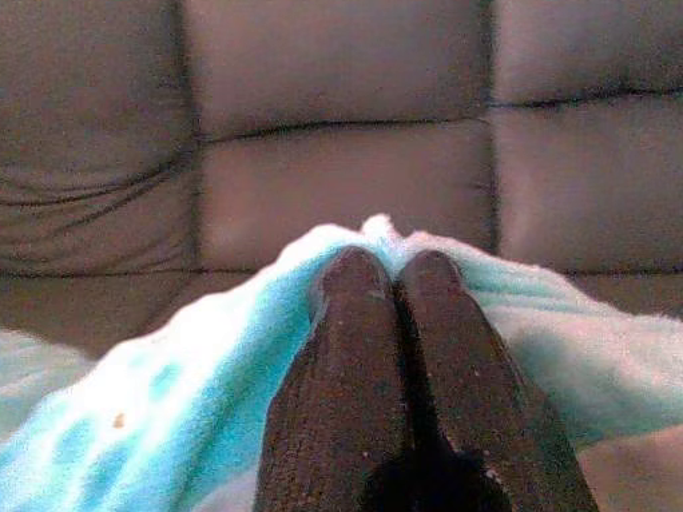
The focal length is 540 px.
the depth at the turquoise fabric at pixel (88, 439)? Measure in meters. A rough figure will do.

Roughly 0.11 m.

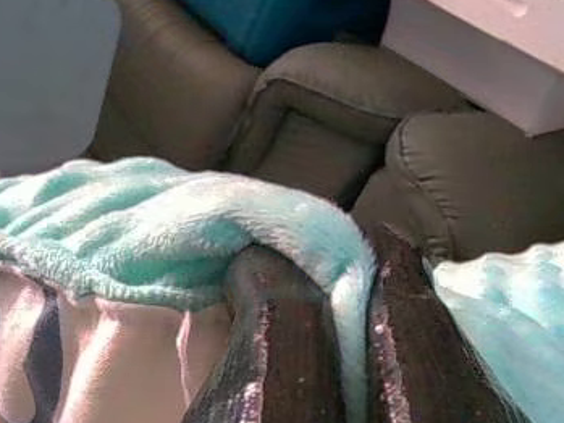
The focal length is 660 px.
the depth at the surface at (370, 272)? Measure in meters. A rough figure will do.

Roughly 0.09 m.

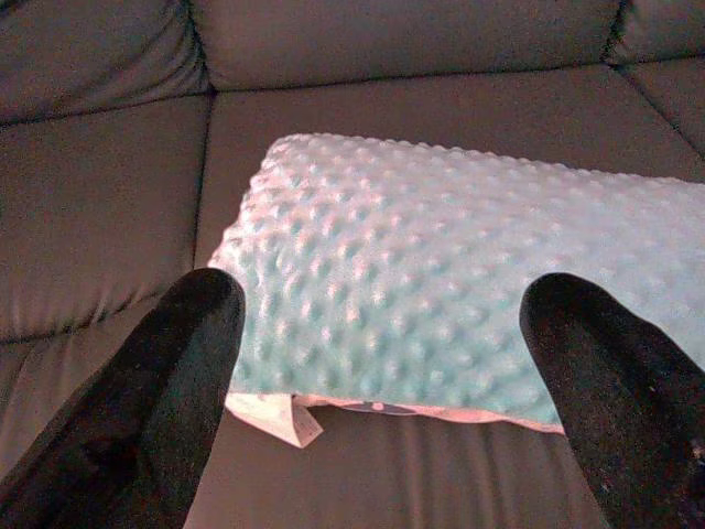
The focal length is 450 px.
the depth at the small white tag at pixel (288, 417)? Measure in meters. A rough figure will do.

Roughly 0.29 m.

